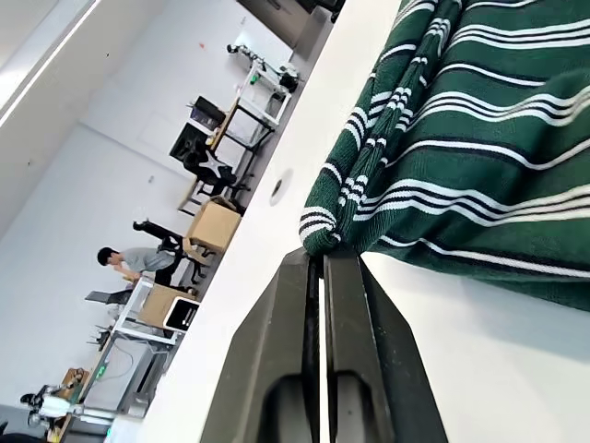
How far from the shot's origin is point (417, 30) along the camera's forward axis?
12.2 cm

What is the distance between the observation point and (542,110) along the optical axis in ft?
0.349

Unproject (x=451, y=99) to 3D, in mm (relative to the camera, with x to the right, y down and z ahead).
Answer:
(62, -59, 121)

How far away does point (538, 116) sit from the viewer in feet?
0.345

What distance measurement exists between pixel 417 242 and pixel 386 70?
0.226 feet

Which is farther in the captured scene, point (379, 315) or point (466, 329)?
point (466, 329)

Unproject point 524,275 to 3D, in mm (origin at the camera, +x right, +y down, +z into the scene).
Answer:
(71, 13, 91)

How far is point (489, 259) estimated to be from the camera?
3.78 inches

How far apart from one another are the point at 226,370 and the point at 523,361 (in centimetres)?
11.5

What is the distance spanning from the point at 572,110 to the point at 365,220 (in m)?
0.088

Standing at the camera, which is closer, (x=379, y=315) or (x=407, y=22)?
(x=379, y=315)

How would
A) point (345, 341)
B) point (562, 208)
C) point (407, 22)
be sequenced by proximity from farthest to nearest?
1. point (407, 22)
2. point (562, 208)
3. point (345, 341)

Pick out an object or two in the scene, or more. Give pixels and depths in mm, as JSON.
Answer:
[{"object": "T-shirt", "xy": [460, 138], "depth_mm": 109}]

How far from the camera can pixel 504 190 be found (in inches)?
3.92

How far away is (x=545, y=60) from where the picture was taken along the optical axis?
12.2 cm

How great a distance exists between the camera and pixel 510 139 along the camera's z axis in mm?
102

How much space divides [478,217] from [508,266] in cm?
1.9

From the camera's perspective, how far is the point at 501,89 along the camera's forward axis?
0.386ft
